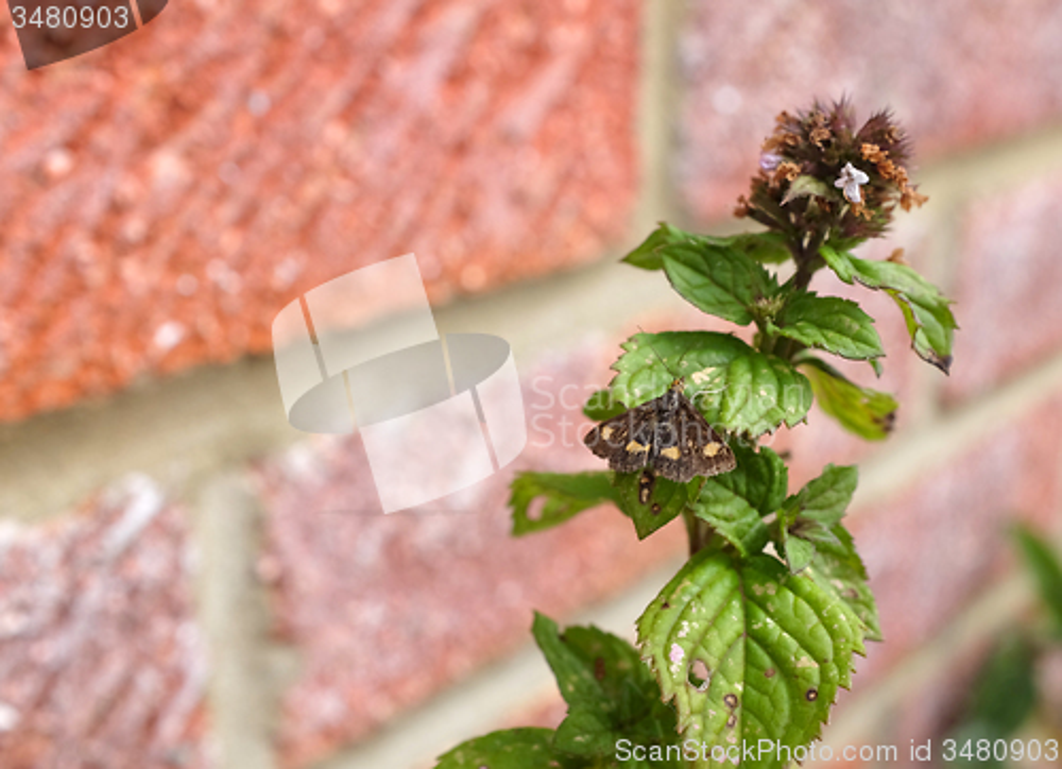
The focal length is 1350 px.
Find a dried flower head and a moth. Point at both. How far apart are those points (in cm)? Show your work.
Dried flower head: at (831, 175), depth ≈ 16.6 cm
Moth: at (661, 442), depth ≈ 14.9 cm
Offset across the image ≈ 3.9 cm
Depth offset = 16.6 − 14.9 = 1.7 cm
Straight-line distance = √(offset across the image² + depth offset²) = √(3.9² + 1.7²) = 4.3 cm
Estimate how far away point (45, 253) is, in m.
0.24
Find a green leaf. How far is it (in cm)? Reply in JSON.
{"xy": [714, 379], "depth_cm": 15.7}
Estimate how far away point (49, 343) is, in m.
0.24
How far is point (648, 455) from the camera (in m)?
0.15
